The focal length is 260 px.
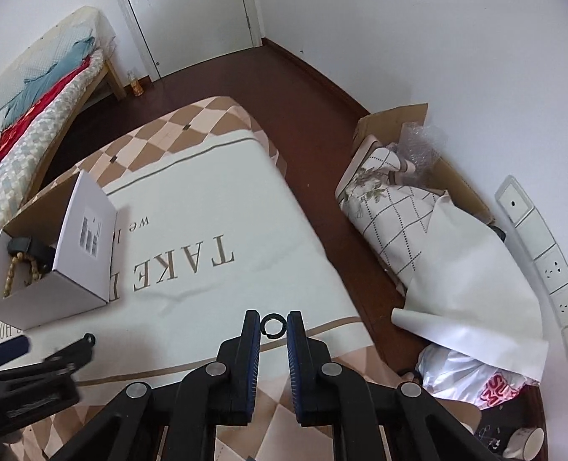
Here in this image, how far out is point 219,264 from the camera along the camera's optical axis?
204mm

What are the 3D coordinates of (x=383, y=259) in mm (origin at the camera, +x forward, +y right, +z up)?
(512, 207, -57)

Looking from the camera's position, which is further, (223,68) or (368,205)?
(223,68)

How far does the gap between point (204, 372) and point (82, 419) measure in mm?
206

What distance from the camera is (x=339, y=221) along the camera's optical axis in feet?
2.470

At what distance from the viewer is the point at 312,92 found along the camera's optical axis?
1.198 metres

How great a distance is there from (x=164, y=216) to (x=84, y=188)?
0.297ft

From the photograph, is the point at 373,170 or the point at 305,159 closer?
the point at 373,170

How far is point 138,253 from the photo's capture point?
219mm

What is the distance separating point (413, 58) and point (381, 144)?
1.068 feet

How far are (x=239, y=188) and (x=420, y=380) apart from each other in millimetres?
547

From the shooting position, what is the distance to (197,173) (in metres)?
0.268

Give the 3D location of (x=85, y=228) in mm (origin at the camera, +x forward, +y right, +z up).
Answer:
(185, -179, 6)

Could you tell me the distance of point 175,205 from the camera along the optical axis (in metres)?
0.246

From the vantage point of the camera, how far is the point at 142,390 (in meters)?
0.056

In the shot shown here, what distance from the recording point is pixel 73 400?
7.9cm

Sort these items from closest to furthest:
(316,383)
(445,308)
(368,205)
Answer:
(316,383)
(445,308)
(368,205)
